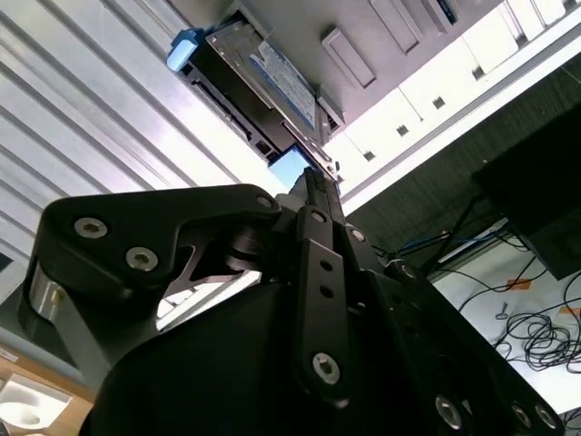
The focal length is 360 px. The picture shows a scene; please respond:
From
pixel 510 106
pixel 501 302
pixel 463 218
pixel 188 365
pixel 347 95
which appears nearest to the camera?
pixel 188 365

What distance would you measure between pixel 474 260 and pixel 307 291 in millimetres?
1335

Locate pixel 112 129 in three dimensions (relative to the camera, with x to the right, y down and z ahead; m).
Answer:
(-0.175, -0.085, 0.351)

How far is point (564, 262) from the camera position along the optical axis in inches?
38.01

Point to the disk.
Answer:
(271, 73)

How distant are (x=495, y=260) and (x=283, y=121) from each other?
4.233 feet

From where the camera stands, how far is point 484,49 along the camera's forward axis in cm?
30.2

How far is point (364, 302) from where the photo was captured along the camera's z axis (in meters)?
0.097

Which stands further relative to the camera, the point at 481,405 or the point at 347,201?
the point at 347,201

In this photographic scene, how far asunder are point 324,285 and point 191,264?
0.123 ft

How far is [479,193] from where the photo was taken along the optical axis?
1.252m

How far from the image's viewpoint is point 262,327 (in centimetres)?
7.5

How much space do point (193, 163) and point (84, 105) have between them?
0.114 meters

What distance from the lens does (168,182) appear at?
38.0 centimetres

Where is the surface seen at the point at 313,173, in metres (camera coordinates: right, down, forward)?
(0.011, -0.019, 0.160)

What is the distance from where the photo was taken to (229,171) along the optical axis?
372 millimetres

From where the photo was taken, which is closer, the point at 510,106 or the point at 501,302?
the point at 510,106

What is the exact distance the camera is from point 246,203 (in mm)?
108
